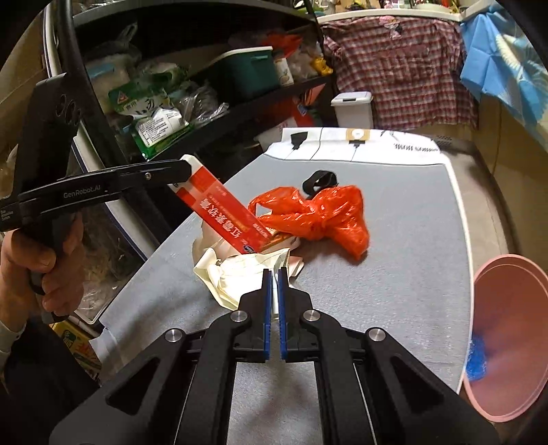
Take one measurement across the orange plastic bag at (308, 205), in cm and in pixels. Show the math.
True size ≈ 11.7 cm
Endpoints: (269, 191), (366, 226)
Size in pixels = √((366 - 269)² + (226 - 191)²) = 103 px
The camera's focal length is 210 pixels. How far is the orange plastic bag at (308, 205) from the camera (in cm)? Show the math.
Distance from the camera = focal length · true size / size in pixels = 210 · 11.7 / 103 = 23.9 cm
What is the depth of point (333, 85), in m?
0.959
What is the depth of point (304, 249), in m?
0.268
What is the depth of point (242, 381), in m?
0.159
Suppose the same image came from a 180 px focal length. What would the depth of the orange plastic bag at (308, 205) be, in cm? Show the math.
Distance from the camera = focal length · true size / size in pixels = 180 · 11.7 / 103 = 20.4 cm
